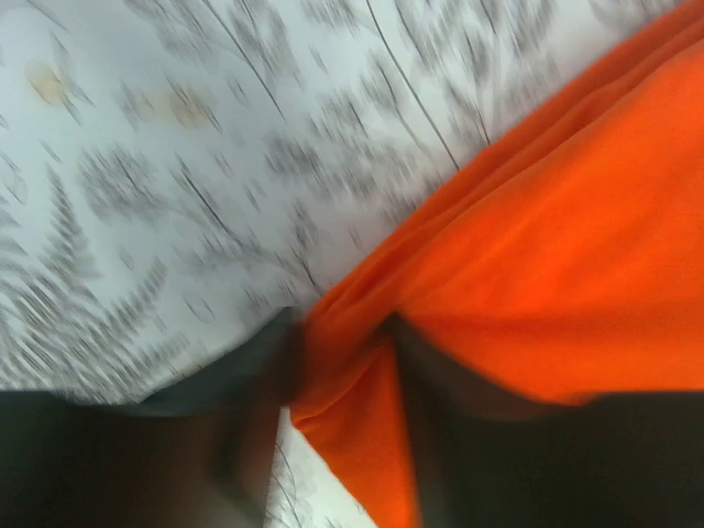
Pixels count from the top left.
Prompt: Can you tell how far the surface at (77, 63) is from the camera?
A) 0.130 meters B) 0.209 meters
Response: A

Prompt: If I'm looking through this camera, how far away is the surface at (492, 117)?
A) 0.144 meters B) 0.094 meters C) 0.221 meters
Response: A

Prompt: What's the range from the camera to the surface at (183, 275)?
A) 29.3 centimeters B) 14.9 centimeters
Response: B

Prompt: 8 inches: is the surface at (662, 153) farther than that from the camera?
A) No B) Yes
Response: A

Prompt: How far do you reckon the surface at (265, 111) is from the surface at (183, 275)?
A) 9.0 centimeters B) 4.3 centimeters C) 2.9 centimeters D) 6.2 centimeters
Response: D

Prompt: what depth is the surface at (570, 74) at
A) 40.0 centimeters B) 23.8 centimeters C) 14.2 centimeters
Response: C

